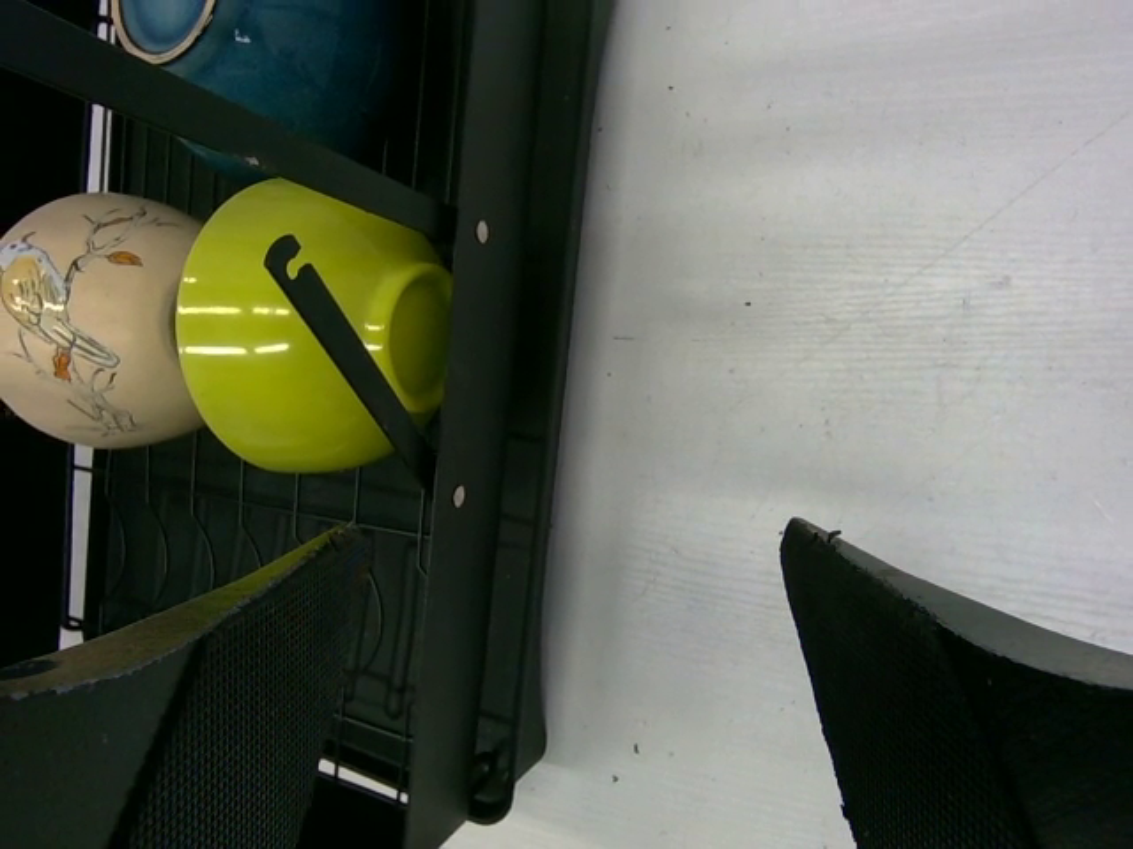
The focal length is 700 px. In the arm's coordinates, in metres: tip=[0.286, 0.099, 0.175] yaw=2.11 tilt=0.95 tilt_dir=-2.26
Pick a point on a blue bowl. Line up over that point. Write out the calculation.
Blue bowl: at (305, 62)
Where the gripper would land: (739, 476)
Offset right in the picture ≈ -0.140 m
Offset up in the picture ≈ 0.157 m
Picture right, in the arm's axes = (cos(yaw), sin(yaw)) = (cos(2.11), sin(2.11)) = (-0.513, 0.858)
Picture up, in the arm's axes = (-sin(yaw), cos(yaw)) = (-0.858, -0.513)
Move = offset right × picture right + offset up × picture up = -0.140 × (-0.513, 0.858) + 0.157 × (-0.858, -0.513) = (-0.063, -0.201) m
Goal = tip + move = (0.286, 0.099) + (-0.063, -0.201) = (0.223, -0.102) m
Length of the move = √((-0.063)² + (-0.201)²) = 0.211 m
Lined up already (within 0.02 m)? 0.211 ≥ 0.02, so no
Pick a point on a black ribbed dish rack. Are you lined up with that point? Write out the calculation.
Black ribbed dish rack: at (473, 163)
Where the gripper would land: (739, 476)
Offset right in the picture ≈ -0.065 m
Offset up in the picture ≈ 0.108 m
Picture right, in the arm's axes = (cos(yaw), sin(yaw)) = (cos(2.11), sin(2.11)) = (-0.513, 0.858)
Picture up, in the arm's axes = (-sin(yaw), cos(yaw)) = (-0.858, -0.513)
Move = offset right × picture right + offset up × picture up = -0.065 × (-0.513, 0.858) + 0.108 × (-0.858, -0.513) = (-0.059, -0.111) m
Goal = tip + move = (0.286, 0.099) + (-0.059, -0.111) = (0.227, -0.012) m
Length of the move = √((-0.059)² + (-0.111)²) = 0.126 m
Lined up (within 0.02 m)? 0.126 ≥ 0.02, so no
